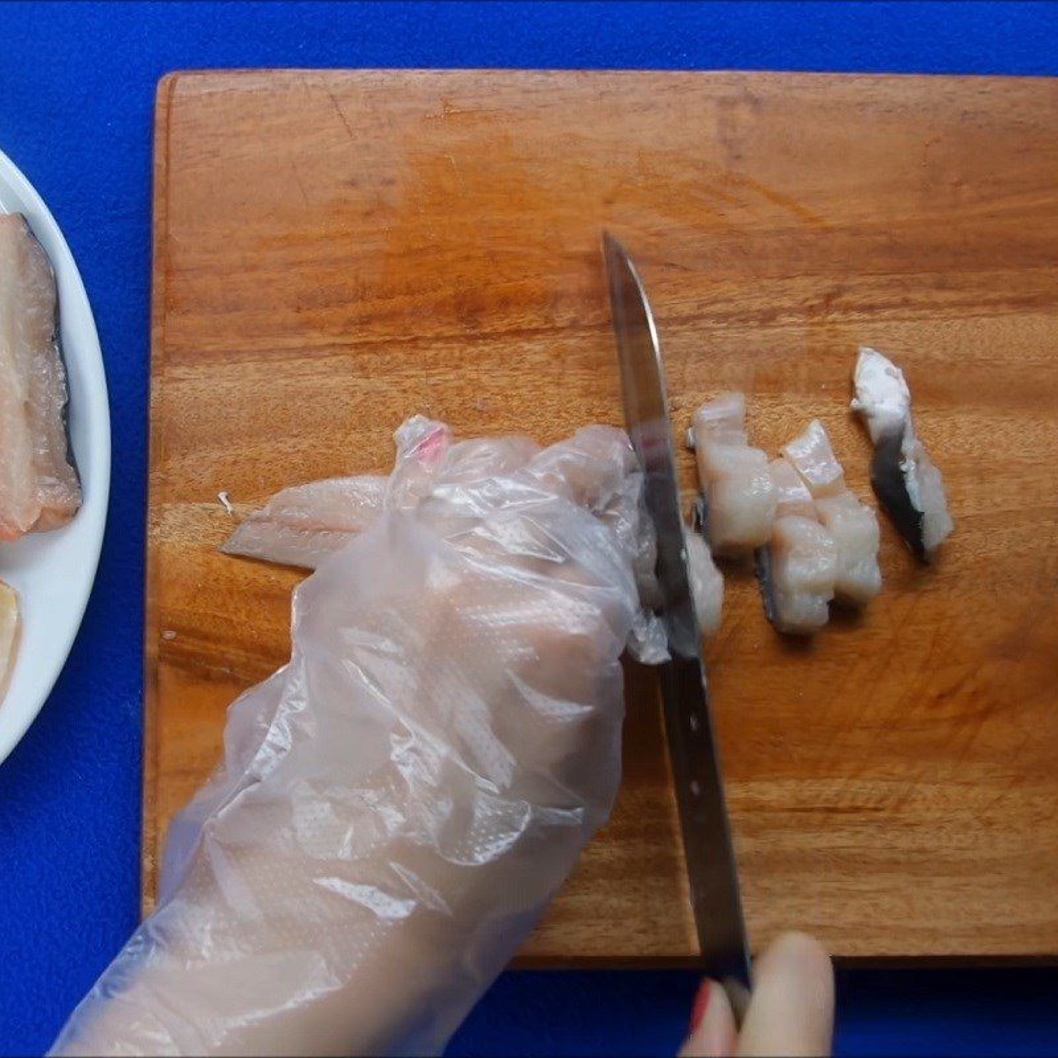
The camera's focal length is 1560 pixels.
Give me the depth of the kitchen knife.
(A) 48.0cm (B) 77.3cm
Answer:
(A)
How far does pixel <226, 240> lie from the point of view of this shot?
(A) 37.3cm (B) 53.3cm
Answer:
(B)
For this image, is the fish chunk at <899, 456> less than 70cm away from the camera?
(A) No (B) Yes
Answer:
(B)
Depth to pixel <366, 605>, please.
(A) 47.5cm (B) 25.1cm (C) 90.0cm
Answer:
(A)
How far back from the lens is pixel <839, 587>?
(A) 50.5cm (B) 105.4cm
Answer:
(A)
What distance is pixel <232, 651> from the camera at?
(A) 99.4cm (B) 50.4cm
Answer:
(B)
